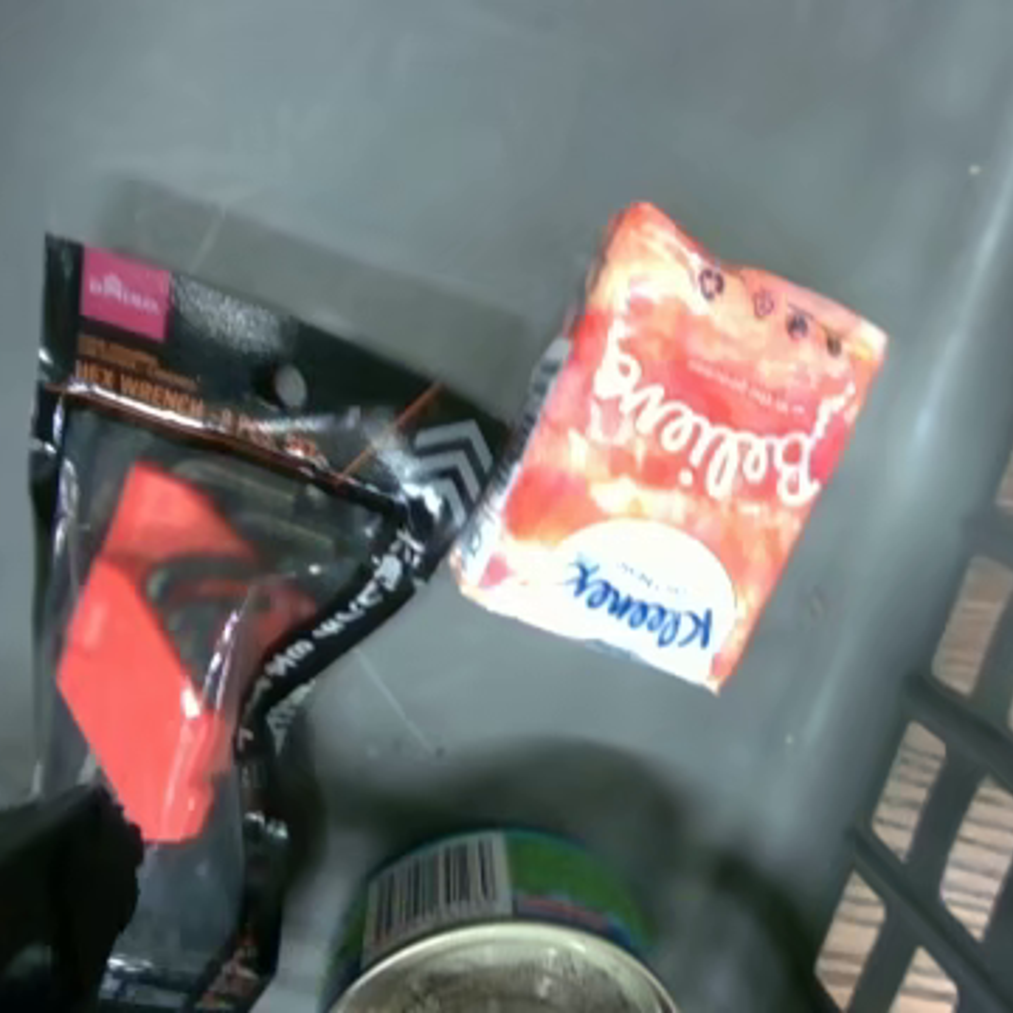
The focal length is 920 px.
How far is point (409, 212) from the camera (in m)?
0.170
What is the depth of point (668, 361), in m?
0.151
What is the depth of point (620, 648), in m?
0.162
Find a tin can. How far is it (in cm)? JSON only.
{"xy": [493, 924], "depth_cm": 17.1}
